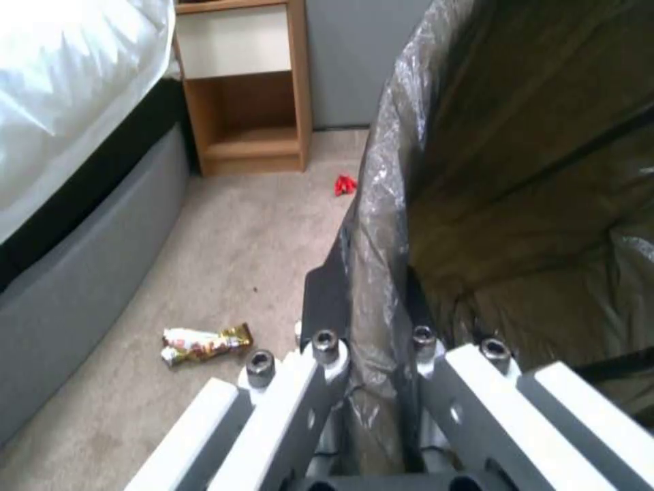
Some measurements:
So how far away from us is the shiny brown wrapper @ (204, 342) in this picture? About 69.7 cm.
Hey, which is nearer the camera, the point at (306, 85) or the point at (277, 66)? The point at (277, 66).
Is the point at (209, 330) nearer than 50 cm to the camera or not? Answer yes or no. No.
What's the depth to the point at (114, 106)? About 78.8 cm.
Please report the distance between the lens and the point at (248, 183). About 125.7 cm.
